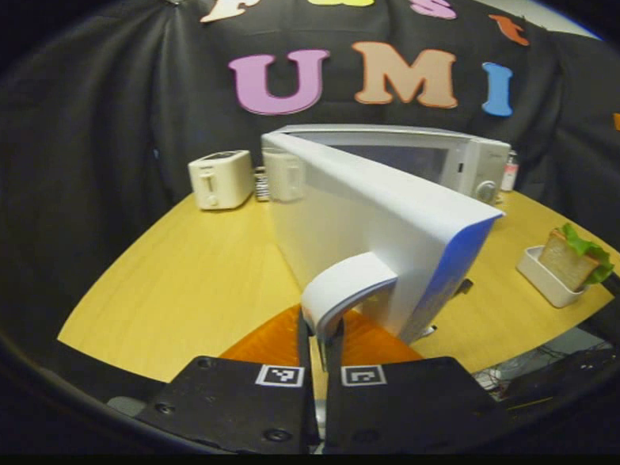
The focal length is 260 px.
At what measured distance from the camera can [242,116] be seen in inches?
27.80

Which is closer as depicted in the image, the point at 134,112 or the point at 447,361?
the point at 447,361

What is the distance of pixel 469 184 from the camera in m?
0.379

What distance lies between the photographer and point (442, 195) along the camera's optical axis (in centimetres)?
9.5

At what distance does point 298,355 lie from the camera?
91mm

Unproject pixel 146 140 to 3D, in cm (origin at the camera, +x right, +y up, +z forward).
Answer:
(-57.5, 34.6, 68.5)

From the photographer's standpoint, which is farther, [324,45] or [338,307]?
[324,45]

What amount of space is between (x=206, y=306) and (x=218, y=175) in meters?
0.369

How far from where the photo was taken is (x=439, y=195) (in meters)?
0.095

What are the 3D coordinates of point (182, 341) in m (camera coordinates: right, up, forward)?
(-0.152, -0.148, 0.246)

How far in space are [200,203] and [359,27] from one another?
2.507 ft

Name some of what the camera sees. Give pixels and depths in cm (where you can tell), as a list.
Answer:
- wooden tabletop [190, 283]: 34.9 cm
- black cloth wall [79, 125]
- white toaster [220, 180]: 56.1 cm

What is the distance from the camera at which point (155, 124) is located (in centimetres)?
68.8

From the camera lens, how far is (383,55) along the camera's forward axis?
573mm

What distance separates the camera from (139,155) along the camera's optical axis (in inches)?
26.65

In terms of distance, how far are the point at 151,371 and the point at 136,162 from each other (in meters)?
0.761

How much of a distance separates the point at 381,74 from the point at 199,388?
2.823 feet

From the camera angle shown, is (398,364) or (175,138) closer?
(398,364)
